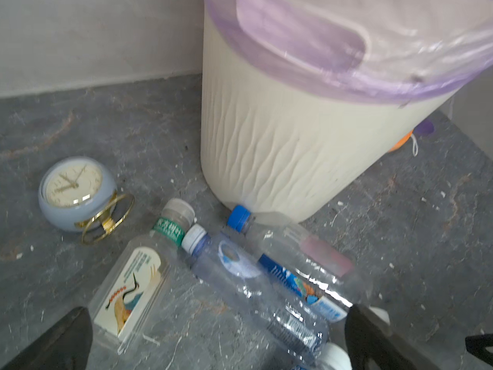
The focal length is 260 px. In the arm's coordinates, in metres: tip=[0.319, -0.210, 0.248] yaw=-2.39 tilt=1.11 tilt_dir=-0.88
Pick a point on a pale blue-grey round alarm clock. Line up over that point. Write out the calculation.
Pale blue-grey round alarm clock: at (78, 183)
Where the gripper would land: (189, 365)
Error right in the picture ≈ -0.147 m
Error up in the picture ≈ 0.170 m
Picture right, in the arm's axes = (cos(yaw), sin(yaw)) = (cos(-2.39), sin(-2.39)) = (-0.731, -0.683)
Picture up, in the arm's axes = (-sin(yaw), cos(yaw)) = (0.683, -0.731)
Move = error right × picture right + error up × picture up = -0.147 × (-0.731, -0.683) + 0.170 × (0.683, -0.731) = (0.224, -0.024) m
Target = tip + move = (0.319, -0.210) + (0.224, -0.024) = (0.543, -0.234) m
Distance to move = √(0.224² + (-0.024)²) = 0.225 m
Lined up to begin with (within 0.02 m)? 0.225 ≥ 0.02, so no
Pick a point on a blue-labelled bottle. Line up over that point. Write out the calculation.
Blue-labelled bottle: at (223, 265)
Where the gripper would land: (189, 365)
Error right in the picture ≈ 0.030 m
Error up in the picture ≈ 0.082 m
Picture right, in the arm's axes = (cos(yaw), sin(yaw)) = (cos(-2.39), sin(-2.39)) = (-0.731, -0.683)
Picture up, in the arm's axes = (-sin(yaw), cos(yaw)) = (0.683, -0.731)
Move = error right × picture right + error up × picture up = 0.030 × (-0.731, -0.683) + 0.082 × (0.683, -0.731) = (0.034, -0.080) m
Target = tip + move = (0.319, -0.210) + (0.034, -0.080) = (0.353, -0.290) m
Distance to move = √(0.034² + (-0.080)²) = 0.087 m
Lined up to begin with (within 0.02 m)? 0.087 ≥ 0.02, so no
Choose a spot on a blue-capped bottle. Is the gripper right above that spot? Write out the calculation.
Blue-capped bottle: at (318, 273)
Where the gripper would land: (189, 365)
Error right in the picture ≈ 0.137 m
Error up in the picture ≈ 0.076 m
Picture right, in the arm's axes = (cos(yaw), sin(yaw)) = (cos(-2.39), sin(-2.39)) = (-0.731, -0.683)
Picture up, in the arm's axes = (-sin(yaw), cos(yaw)) = (0.683, -0.731)
Move = error right × picture right + error up × picture up = 0.137 × (-0.731, -0.683) + 0.076 × (0.683, -0.731) = (-0.048, -0.149) m
Target = tip + move = (0.319, -0.210) + (-0.048, -0.149) = (0.271, -0.359) m
Distance to move = √((-0.048)² + (-0.149)²) = 0.157 m
Lined up (within 0.02 m)? 0.157 ≥ 0.02, so no
